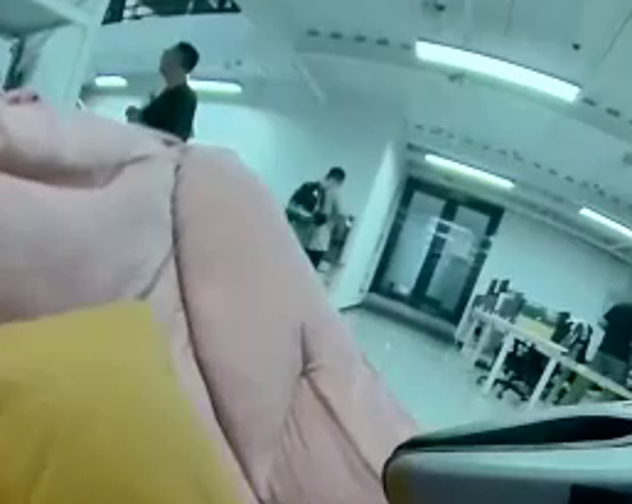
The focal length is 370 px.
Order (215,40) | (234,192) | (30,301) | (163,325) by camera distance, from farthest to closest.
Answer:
(215,40)
(234,192)
(163,325)
(30,301)

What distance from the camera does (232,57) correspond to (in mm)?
4754

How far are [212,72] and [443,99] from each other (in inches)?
120.83

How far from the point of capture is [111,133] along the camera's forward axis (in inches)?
12.75

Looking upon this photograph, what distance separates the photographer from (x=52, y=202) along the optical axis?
24.1 cm

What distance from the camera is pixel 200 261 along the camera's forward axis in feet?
1.37

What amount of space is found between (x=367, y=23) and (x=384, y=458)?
12.657 ft

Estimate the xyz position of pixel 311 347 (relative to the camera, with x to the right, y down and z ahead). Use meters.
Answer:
(-0.005, 0.113, 0.433)

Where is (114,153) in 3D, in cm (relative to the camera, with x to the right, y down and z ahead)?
(-17.8, -9.7, 31.6)

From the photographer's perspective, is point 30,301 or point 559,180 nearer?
point 30,301

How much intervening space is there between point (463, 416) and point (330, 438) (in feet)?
8.88

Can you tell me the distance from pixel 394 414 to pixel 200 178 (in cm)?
38.2

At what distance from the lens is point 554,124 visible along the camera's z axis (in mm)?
3695

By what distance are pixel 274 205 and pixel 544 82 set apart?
2.92 m

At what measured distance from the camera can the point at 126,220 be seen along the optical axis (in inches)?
12.48

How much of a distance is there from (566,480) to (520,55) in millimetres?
3784

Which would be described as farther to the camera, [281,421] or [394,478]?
[281,421]

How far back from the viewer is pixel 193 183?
1.481 ft

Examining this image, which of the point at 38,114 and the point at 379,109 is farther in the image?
the point at 379,109

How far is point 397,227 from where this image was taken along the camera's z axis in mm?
5694

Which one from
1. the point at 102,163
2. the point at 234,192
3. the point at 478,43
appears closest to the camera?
the point at 102,163

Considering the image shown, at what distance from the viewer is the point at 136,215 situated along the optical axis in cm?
33.2

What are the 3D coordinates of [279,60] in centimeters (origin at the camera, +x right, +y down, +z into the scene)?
(-40.1, -239.3, 459.4)
